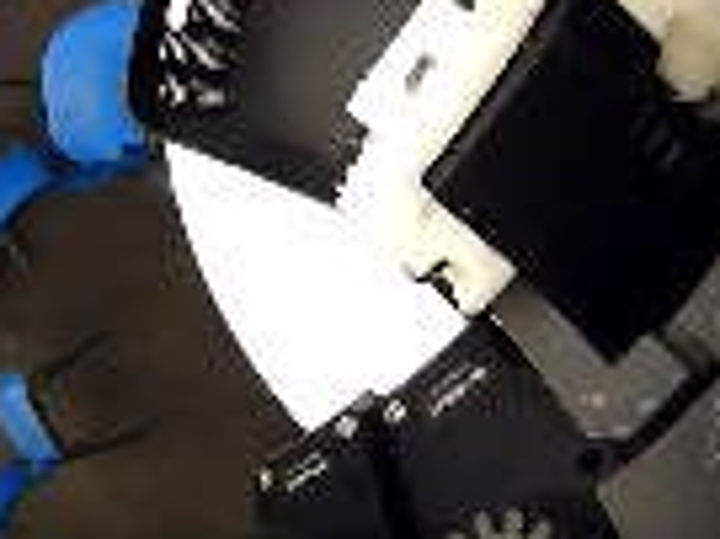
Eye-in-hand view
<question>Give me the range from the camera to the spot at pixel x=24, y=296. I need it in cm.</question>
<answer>Roughly 183.6 cm.</answer>
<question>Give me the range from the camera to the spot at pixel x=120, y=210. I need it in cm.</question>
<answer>Roughly 145.8 cm.</answer>
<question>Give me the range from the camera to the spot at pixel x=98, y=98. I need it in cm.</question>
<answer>Roughly 78.7 cm.</answer>
